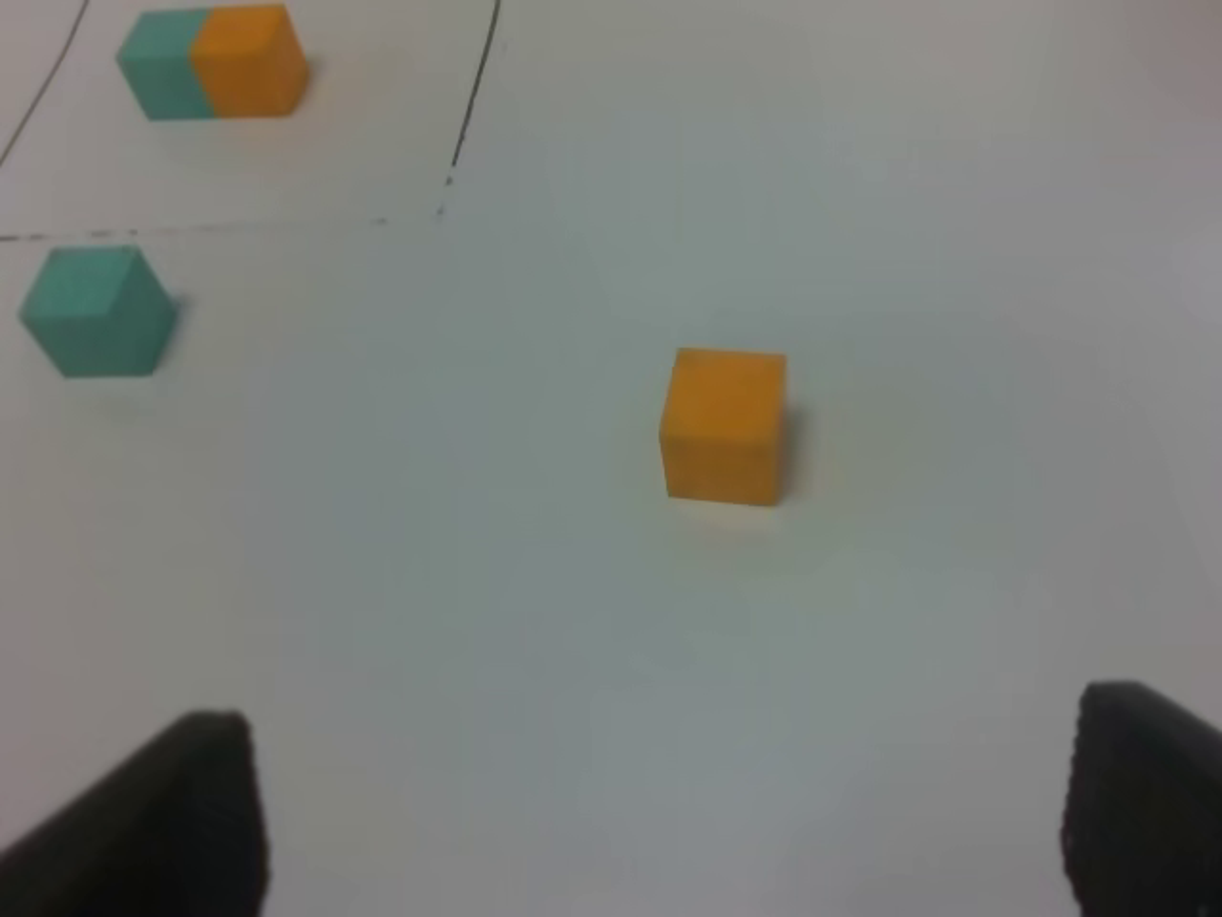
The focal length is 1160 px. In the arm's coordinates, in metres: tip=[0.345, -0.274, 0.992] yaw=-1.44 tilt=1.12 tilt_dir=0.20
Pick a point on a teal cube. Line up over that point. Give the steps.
Teal cube: pixel (94, 308)
Going straight down, the gripper lands: below the picture
Offset right in the picture ≈ -0.229 m
Offset up in the picture ≈ 0.305 m
Picture right, in the arm's axes = (cos(yaw), sin(yaw)) = (cos(-1.44), sin(-1.44)) = (0.130, -0.991)
Picture up, in the arm's axes = (-sin(yaw), cos(yaw)) = (0.991, 0.130)
Move = offset right * picture right + offset up * picture up = -0.229 * (0.130, -0.991) + 0.305 * (0.991, 0.130) = (0.272, 0.267) m
Target = tip + move = (0.345, -0.274) + (0.272, 0.267) = (0.617, -0.007) m
Distance to move = sqrt(0.272^2 + 0.267^2) = 0.381 m
Lined up before moving (within 0.02 m)? 0.381 >= 0.02, so no
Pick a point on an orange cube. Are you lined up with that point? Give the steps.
Orange cube: pixel (726, 426)
Going straight down, the gripper lands: below the picture
Offset right in the picture ≈ 0.018 m
Offset up in the picture ≈ 0.211 m
Picture right, in the arm's axes = (cos(yaw), sin(yaw)) = (cos(-1.44), sin(-1.44)) = (0.130, -0.991)
Picture up, in the arm's axes = (-sin(yaw), cos(yaw)) = (0.991, 0.130)
Move = offset right * picture right + offset up * picture up = 0.018 * (0.130, -0.991) + 0.211 * (0.991, 0.130) = (0.211, 0.010) m
Target = tip + move = (0.345, -0.274) + (0.211, 0.010) = (0.556, -0.264) m
Distance to move = sqrt(0.211^2 + 0.010^2) = 0.211 m
Lined up (within 0.02 m)? 0.211 >= 0.02, so no
